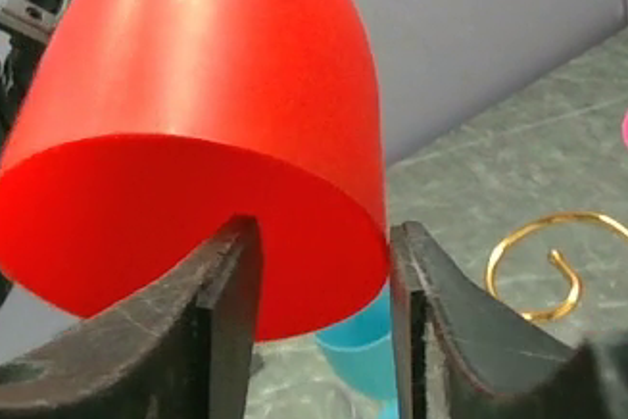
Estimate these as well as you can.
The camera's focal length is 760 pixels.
Relative to the hand, does the red cup at (206, 89) fall on the left or right? Tell me briefly.
Looks like left.
How far ahead of your fingertips is the red cup at (206, 89), counting only the way the gripper faces? Tell me briefly.
0.3 inches.
